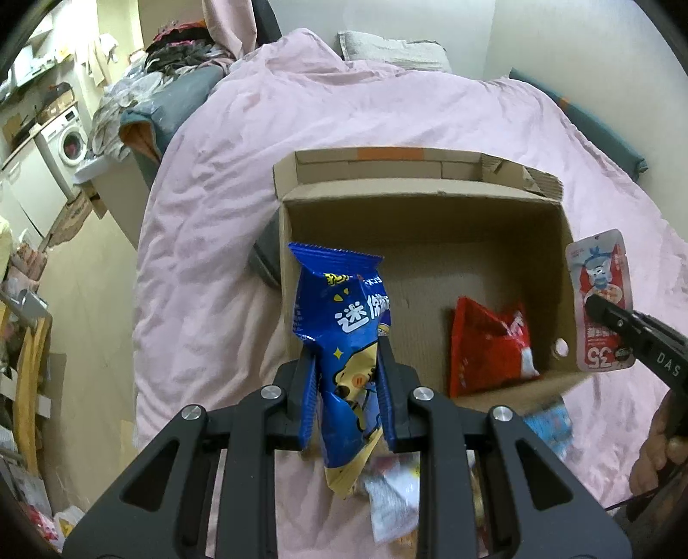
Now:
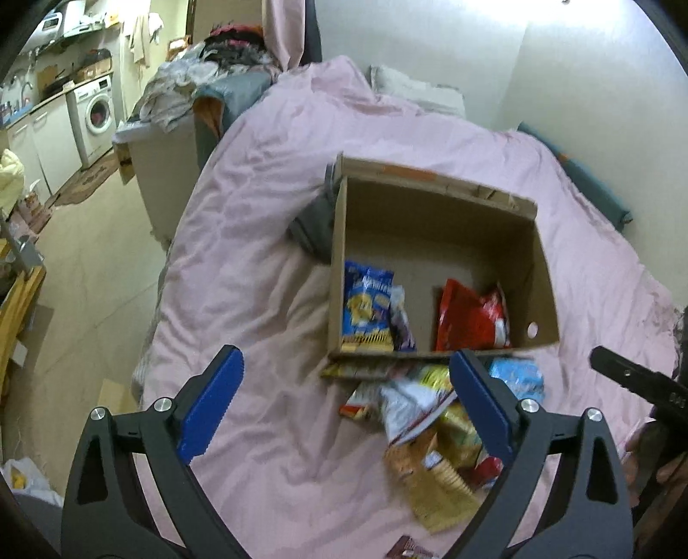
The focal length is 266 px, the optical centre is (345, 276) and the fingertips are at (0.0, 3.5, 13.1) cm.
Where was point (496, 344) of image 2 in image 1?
[522, 378]
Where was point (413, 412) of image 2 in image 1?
[402, 512]
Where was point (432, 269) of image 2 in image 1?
[435, 285]
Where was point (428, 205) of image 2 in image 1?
[413, 209]
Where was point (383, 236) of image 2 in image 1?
[363, 252]
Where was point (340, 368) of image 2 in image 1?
[320, 449]
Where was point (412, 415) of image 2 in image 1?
[400, 516]
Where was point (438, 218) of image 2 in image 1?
[432, 221]
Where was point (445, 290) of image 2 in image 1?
[457, 313]
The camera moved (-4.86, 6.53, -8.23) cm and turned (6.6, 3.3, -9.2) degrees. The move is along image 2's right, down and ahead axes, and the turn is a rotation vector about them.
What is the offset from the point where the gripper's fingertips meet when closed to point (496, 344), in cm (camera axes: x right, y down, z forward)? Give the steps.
In image 1: (522, 378)
Lens distortion: too large to triangulate
Depth by eye ≈ 28.5 cm
Right of the camera ≈ 18.8 cm
Down from the camera ≈ 8.5 cm
Offset = (right, down, depth) - fingertips = (18.8, 8.5, 28.5) - (0.0, 3.5, 13.1) = (18.8, 5.0, 15.4) cm
Between the fingers? no
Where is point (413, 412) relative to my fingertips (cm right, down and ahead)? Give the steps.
In image 1: (402, 512)
Lens distortion: too large to triangulate
Depth by eye ≈ 18.1 cm
Right of the camera ≈ 5.3 cm
Down from the camera ≈ 10.5 cm
Offset = (right, down, depth) - fingertips = (5.3, 10.5, 18.1) - (0.0, 3.5, 13.1) = (5.3, 7.0, 5.0) cm
Between the fingers? no
